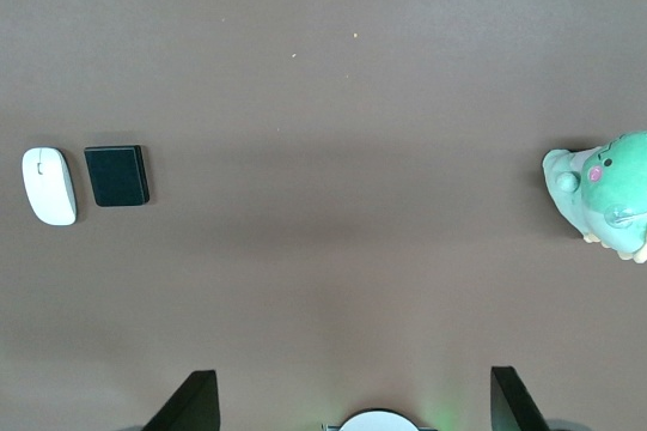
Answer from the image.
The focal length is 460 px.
the phone camera range (m): 0.631
the mouse camera range (m): 0.640
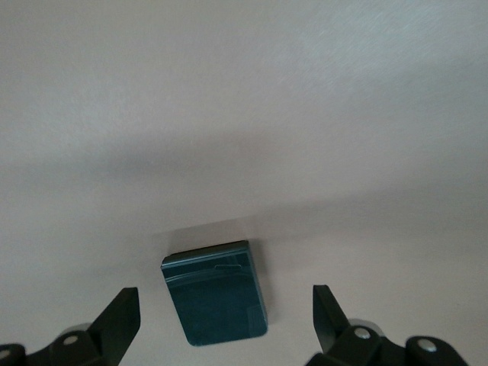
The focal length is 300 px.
the black phone camera range (m): 0.231
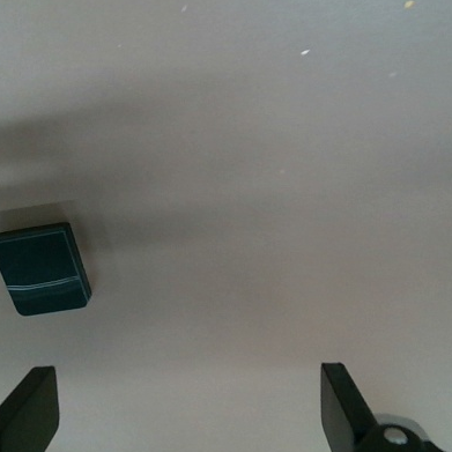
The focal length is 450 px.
the phone camera range (m): 0.401
